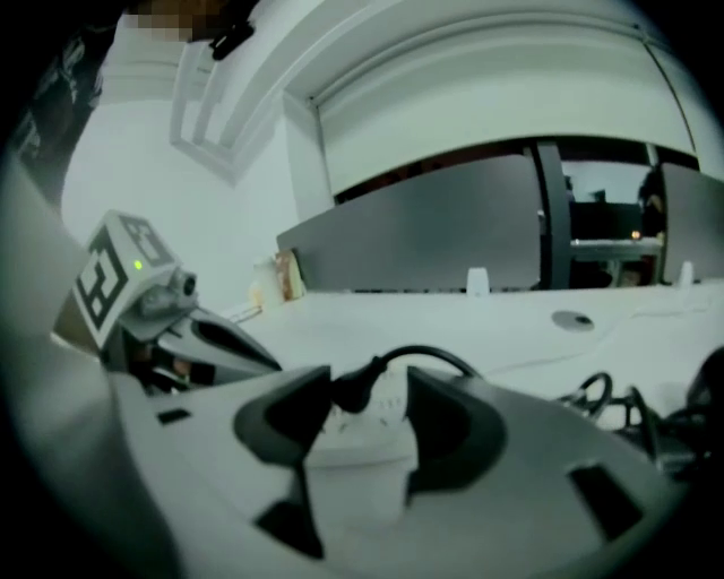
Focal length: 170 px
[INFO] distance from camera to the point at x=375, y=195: 36.0 cm
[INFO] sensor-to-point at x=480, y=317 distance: 23.5 cm
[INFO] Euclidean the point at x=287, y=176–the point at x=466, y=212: 73.4 cm
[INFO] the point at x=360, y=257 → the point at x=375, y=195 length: 15.8 cm
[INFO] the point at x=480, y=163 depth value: 22.5 cm
